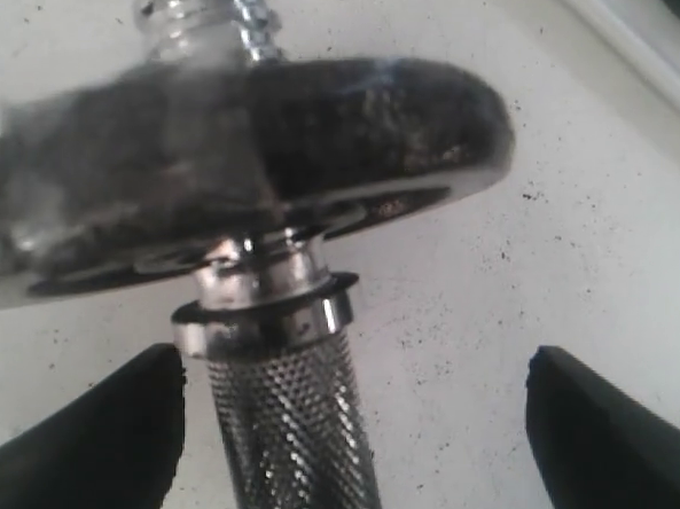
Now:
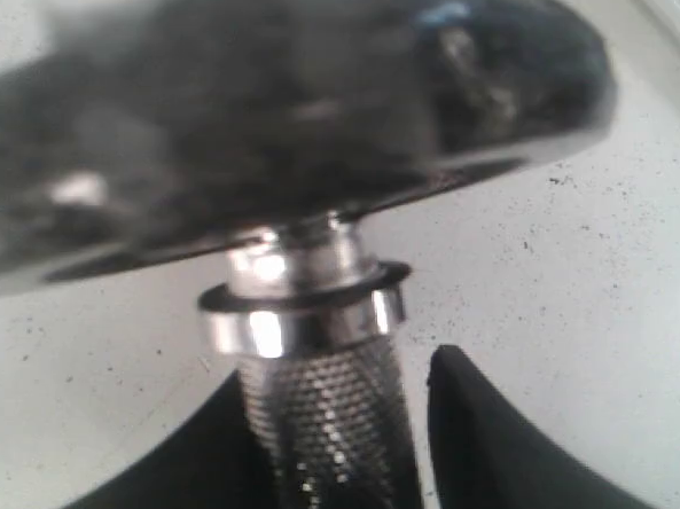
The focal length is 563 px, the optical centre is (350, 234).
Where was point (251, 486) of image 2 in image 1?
on the gripper
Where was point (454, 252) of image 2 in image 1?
[436, 263]
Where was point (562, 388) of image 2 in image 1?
hidden
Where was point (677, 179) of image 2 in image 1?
[642, 191]
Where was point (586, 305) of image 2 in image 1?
[562, 309]
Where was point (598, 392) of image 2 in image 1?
hidden
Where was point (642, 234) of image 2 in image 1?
[612, 243]
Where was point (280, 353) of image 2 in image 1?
moved
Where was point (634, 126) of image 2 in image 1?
[600, 144]
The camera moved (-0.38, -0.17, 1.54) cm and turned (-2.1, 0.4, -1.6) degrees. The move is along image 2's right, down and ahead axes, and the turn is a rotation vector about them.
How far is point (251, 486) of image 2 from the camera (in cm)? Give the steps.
Same point in image 1: it moves with the camera, so can't triangulate
Depth by eye: about 8.3 cm
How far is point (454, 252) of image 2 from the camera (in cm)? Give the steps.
Same point in image 1: (436, 263)
Lens distortion: small
Without the rotation = (436, 263) rotated by (2.1, -0.4, 1.6) degrees = (431, 245)
Disparity in x = 431 - 454 = -23 px
Pixels from centre = 431 - 350 = 81 px
Depth = (focal length * move right - pixels from centre * move ahead) / disparity = (563 * (-0.38) - 81 * 1.54) / (-23) = (-213.94 - 124.74) / (-23) = -338.68 / (-23) = 14.7 cm
